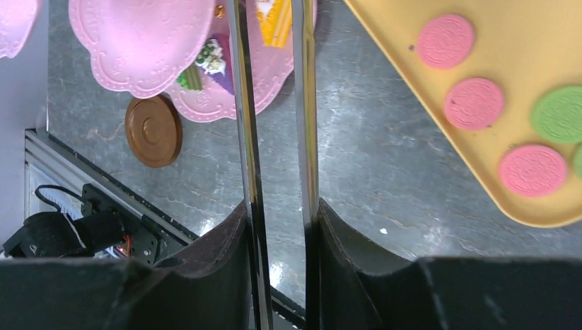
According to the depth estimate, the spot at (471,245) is 290 millimeters from the camera.
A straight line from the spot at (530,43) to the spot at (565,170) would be 104 millimeters long.
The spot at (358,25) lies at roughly 298 millimeters from the camera.
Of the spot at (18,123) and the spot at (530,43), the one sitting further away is the spot at (18,123).
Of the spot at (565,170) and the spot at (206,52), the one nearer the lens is the spot at (565,170).
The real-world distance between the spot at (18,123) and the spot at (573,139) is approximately 861 millimeters.
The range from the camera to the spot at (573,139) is 234 millimeters.
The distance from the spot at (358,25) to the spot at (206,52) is 163 millimeters.
